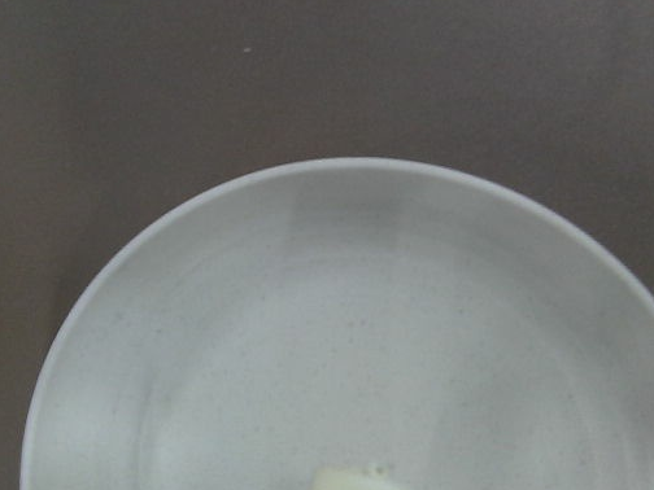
* **the spot at (637, 467) observed depth:** 17.8 centimetres.
* **the spot at (401, 104) z-depth:** 19.4 centimetres.
* **the spot at (190, 230) camera depth:** 17.9 centimetres.
* **direct distance the spot at (637, 467)–the spot at (123, 451):** 15.9 centimetres.
* **measured depth of the spot at (123, 451):** 19.3 centimetres.
* **the spot at (496, 472) range from camera:** 18.6 centimetres.
* **camera range to the spot at (421, 322):** 19.0 centimetres.
